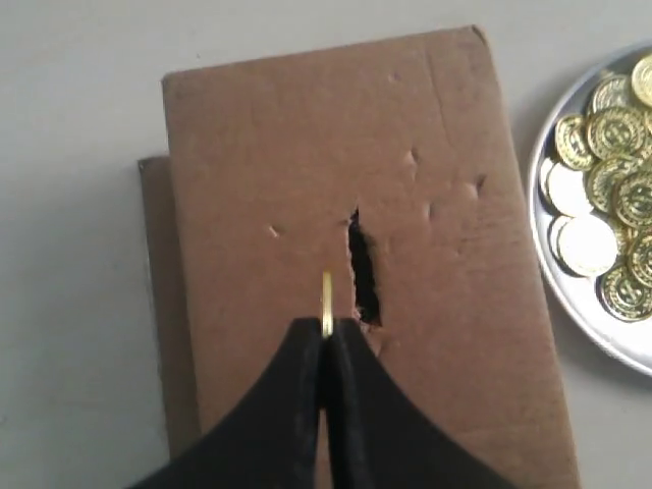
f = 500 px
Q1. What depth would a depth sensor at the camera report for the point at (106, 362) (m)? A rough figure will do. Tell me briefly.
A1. 0.30 m, roughly.

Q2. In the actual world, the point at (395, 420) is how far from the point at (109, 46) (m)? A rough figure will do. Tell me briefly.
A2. Roughly 0.32 m in a straight line.

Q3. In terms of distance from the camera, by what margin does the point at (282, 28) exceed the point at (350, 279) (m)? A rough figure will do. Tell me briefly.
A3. I'd say 0.13 m.

